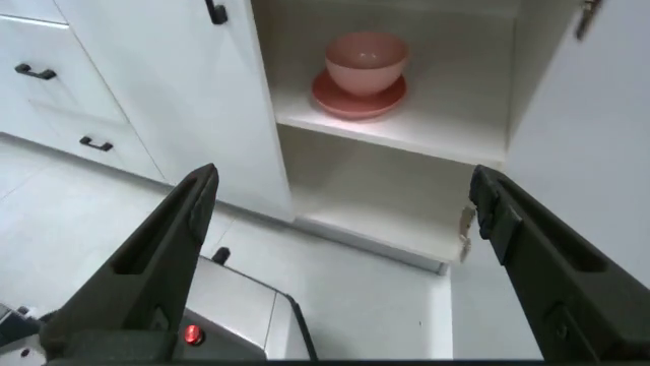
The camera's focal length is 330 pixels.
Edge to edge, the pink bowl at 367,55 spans 124 millimeters.
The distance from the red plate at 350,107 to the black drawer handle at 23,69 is 740 millimeters.
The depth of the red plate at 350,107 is 542 millimeters.
